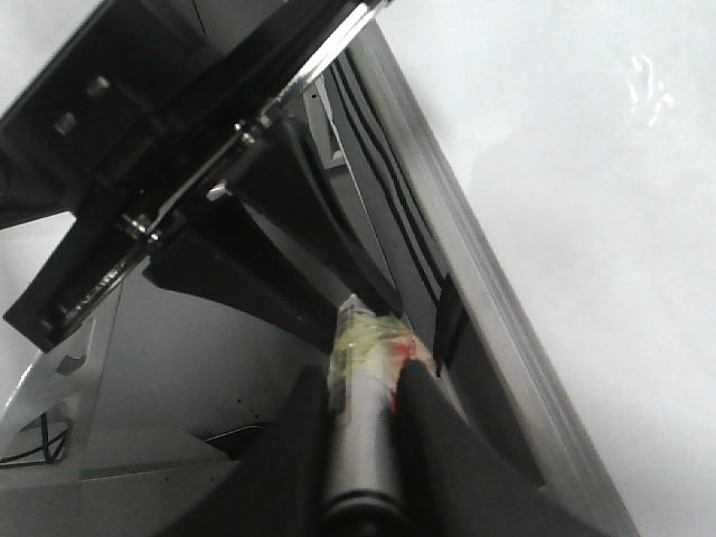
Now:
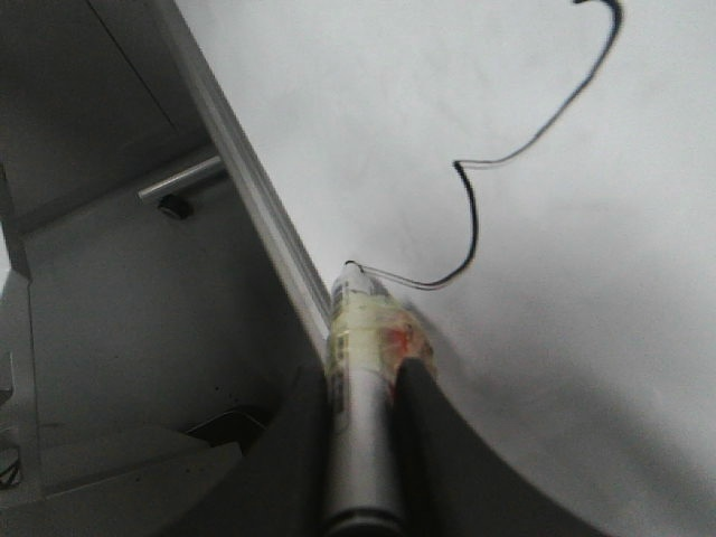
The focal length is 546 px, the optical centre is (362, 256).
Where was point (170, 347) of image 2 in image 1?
[200, 350]
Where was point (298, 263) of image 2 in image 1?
[482, 264]
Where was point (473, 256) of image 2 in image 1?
out of view
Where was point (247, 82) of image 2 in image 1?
[444, 72]
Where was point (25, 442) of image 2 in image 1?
[78, 417]
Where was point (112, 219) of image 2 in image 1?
hidden
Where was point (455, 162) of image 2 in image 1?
out of view
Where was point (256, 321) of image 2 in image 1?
[291, 339]
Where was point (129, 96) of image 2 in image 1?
hidden
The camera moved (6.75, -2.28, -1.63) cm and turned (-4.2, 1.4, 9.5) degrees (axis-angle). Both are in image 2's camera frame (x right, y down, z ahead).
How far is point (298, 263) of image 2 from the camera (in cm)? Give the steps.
Same point in image 1: (482, 264)
Lens distortion: small
Corrected for the turn = (482, 264) rotated by (4.2, -1.4, -9.5) degrees = (465, 205)
Shift in x = 465 - 298 = 167 px
Pixels from centre = 465 - 362 = 103 px
Depth = (focal length · move right - pixels from centre · move ahead) / shift = (546 · 6.75 - 103 · (-1.63)) / 167 = (3685.5 - (-167.89)) / 167 = 3853.39 / 167 = 23.1 cm
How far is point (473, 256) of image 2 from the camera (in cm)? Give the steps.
Same point in image 1: out of view, so can't triangulate
Depth by eye ≈ 17.2 cm
